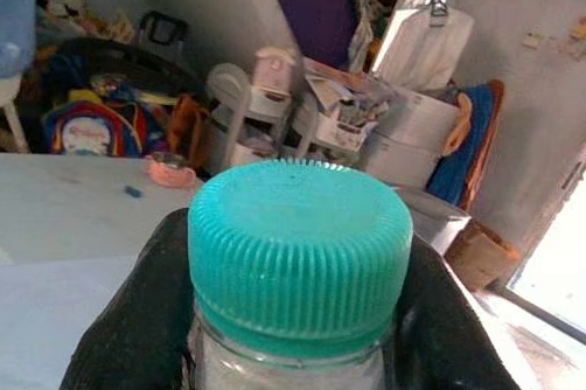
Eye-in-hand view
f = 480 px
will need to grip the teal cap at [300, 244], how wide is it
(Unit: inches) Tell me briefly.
Width-wise, the teal cap at [300, 244] comes in at 1.2 in.
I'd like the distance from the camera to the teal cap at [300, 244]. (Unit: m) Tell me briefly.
The teal cap at [300, 244] appears at a camera distance of 0.061 m.
